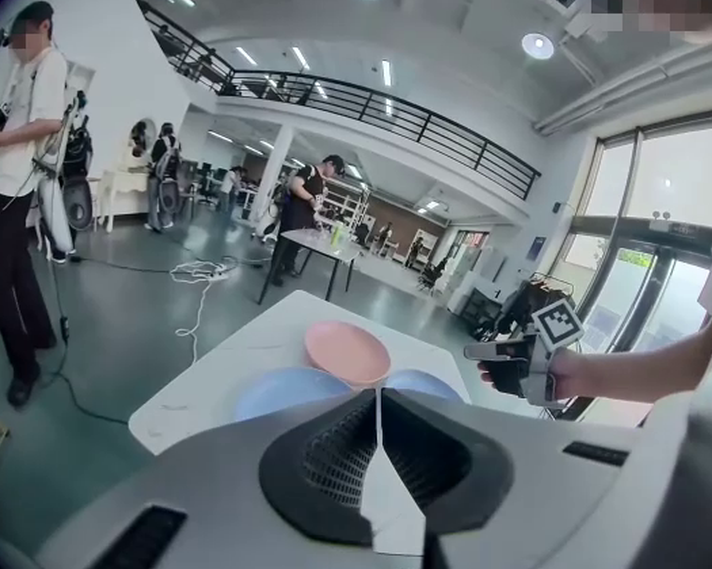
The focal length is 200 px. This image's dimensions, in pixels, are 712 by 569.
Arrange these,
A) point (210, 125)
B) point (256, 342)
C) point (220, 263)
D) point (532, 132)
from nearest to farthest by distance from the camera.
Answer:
point (256, 342) < point (220, 263) < point (532, 132) < point (210, 125)

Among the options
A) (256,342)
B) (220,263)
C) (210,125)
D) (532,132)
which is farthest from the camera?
(210,125)

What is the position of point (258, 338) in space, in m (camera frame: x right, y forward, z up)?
(-0.255, 0.503, -0.138)

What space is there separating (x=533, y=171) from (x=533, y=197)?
0.598 metres

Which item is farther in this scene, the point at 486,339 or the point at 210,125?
the point at 210,125

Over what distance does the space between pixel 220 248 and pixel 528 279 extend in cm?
474.6

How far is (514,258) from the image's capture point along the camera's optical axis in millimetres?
3369

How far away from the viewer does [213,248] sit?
2652mm

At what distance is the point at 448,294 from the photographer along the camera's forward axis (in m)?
4.814

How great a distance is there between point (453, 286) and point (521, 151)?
353.8 centimetres

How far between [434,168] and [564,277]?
299.8 cm

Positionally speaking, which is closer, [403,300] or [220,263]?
[220,263]

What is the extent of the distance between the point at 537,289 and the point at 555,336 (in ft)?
9.989

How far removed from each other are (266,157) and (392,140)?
392.6 cm

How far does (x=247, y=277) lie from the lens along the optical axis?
2.324 m

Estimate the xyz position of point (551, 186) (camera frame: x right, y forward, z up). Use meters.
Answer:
(3.708, 2.747, 1.953)

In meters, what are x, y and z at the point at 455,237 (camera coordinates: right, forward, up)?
(2.866, 5.512, 1.388)

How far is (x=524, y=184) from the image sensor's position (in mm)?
3342

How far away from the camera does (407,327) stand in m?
2.795

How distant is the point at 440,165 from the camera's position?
3375 mm

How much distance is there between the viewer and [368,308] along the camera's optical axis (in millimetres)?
2888

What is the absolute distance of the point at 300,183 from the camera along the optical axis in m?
2.159

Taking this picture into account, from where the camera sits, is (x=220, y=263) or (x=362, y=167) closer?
(x=220, y=263)
